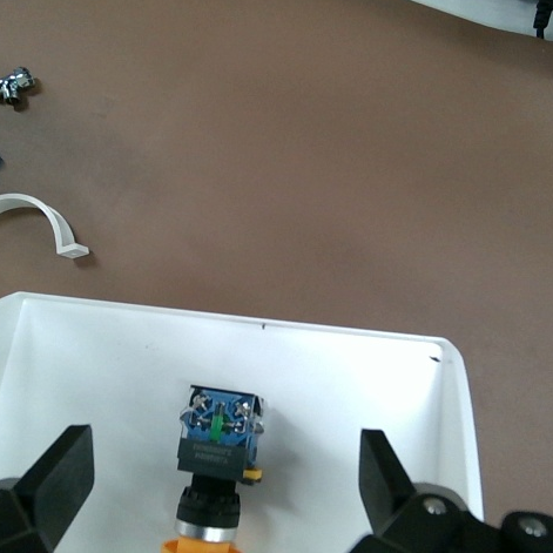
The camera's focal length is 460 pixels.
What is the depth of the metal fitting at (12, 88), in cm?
57.1
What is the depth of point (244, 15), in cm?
56.3
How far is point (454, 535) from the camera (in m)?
0.097
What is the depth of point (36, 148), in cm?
56.8
